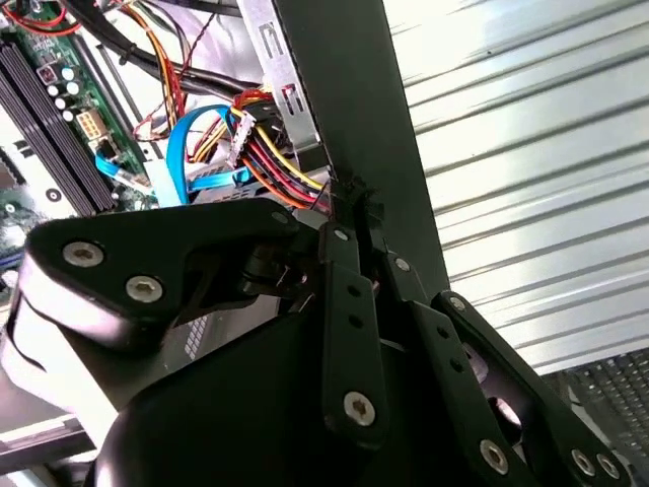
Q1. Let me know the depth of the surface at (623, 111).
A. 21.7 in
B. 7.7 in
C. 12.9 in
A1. C

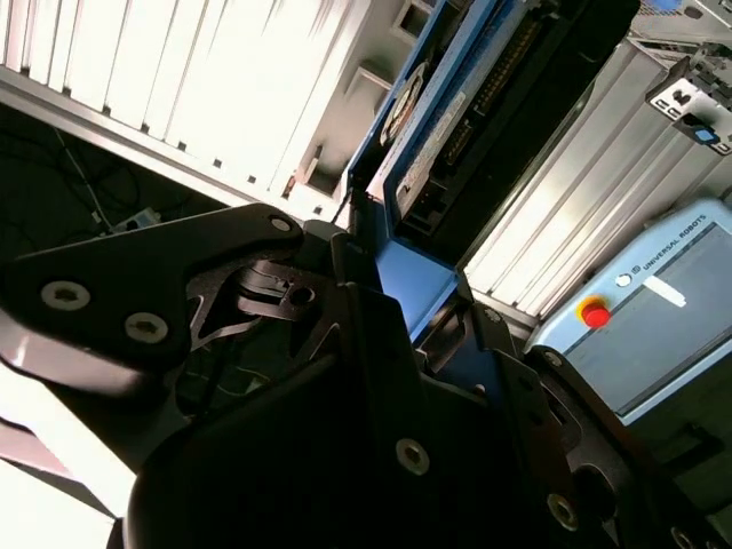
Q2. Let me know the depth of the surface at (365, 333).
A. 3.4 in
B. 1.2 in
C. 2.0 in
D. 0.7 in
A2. A

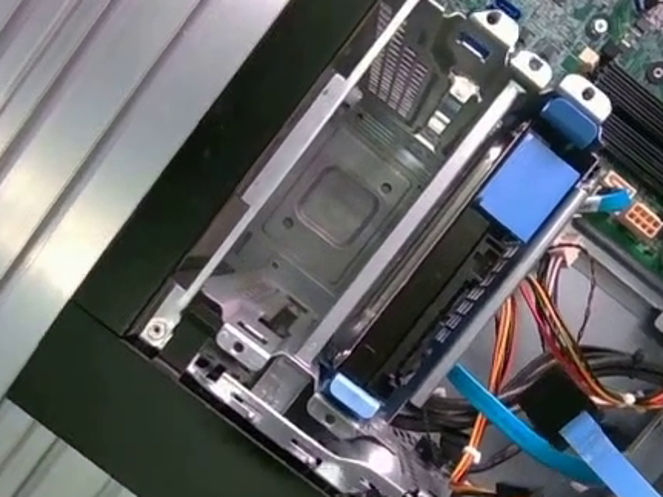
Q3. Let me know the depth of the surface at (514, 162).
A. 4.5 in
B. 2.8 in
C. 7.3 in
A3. C

